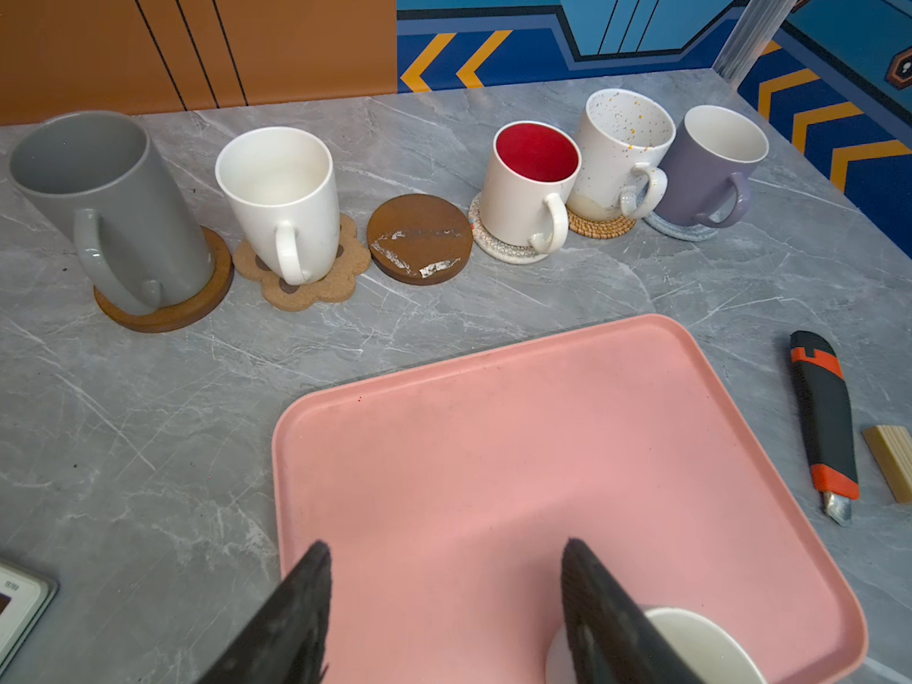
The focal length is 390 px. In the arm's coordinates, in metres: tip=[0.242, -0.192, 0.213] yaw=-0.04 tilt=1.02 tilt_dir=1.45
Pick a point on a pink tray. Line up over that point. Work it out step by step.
Pink tray: at (445, 469)
Where the gripper would land: (407, 586)
Gap right in the image ≈ 0.026 m
Gap up in the image ≈ 0.073 m
Image right, in the arm's axes = (cos(yaw), sin(yaw)) = (cos(-0.04), sin(-0.04)) = (0.999, -0.040)
Image up, in the arm's axes = (-sin(yaw), cos(yaw)) = (0.040, 0.999)
Move = gap right × image right + gap up × image up = 0.026 × (0.999, -0.040) + 0.073 × (0.040, 0.999) = (0.029, 0.072) m
New position = tip + move = (0.242, -0.192) + (0.029, 0.072) = (0.271, -0.120) m
Length of the move = √(0.029² + 0.072²) = 0.078 m
Lined up before the move (within 0.02 m)? 0.078 ≥ 0.02, so no
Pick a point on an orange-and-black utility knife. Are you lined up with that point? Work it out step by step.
Orange-and-black utility knife: at (819, 380)
Where the gripper would land: (407, 586)
Gap right in the image ≈ 0.366 m
Gap up in the image ≈ 0.149 m
Image right, in the arm's axes = (cos(yaw), sin(yaw)) = (cos(-0.04), sin(-0.04)) = (0.999, -0.040)
Image up, in the arm's axes = (-sin(yaw), cos(yaw)) = (0.040, 0.999)
Move = gap right × image right + gap up × image up = 0.366 × (0.999, -0.040) + 0.149 × (0.040, 0.999) = (0.372, 0.134) m
New position = tip + move = (0.242, -0.192) + (0.372, 0.134) = (0.614, -0.058) m
Length of the move = √(0.372² + 0.134²) = 0.395 m
Lined up (within 0.02 m)? 0.395 ≥ 0.02, so no
